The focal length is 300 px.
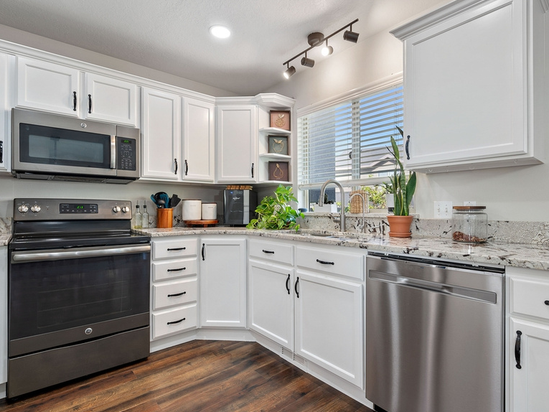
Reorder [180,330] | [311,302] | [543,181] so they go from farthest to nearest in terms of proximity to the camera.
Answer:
[180,330] → [311,302] → [543,181]

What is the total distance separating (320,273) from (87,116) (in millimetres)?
2227

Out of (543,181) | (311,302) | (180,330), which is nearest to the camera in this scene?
(543,181)

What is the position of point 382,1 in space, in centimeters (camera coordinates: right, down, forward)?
(76, -143, 209)

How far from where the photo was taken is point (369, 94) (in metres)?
2.56

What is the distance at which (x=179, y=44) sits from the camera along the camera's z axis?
108 inches

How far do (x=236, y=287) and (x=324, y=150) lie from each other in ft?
5.24

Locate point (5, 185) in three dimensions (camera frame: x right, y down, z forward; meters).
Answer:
(-2.09, -0.15, 2.48)

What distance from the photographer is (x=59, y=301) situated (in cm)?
207

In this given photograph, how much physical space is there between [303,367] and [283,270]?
2.34 feet

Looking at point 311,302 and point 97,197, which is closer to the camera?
point 311,302

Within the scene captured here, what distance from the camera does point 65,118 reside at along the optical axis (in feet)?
7.90

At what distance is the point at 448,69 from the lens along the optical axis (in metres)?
1.69

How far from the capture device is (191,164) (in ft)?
10.2

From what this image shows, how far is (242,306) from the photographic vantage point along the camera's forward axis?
2.66 meters

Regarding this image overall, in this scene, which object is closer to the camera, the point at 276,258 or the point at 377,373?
the point at 377,373

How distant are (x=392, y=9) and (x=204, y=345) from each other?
307 centimetres

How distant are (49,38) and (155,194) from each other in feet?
5.06

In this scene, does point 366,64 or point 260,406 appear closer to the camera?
point 260,406

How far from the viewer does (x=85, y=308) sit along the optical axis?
215cm

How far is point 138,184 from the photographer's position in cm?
309

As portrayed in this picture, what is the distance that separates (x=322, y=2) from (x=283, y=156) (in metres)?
1.45

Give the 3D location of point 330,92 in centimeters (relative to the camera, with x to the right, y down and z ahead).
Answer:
(56, -110, 294)
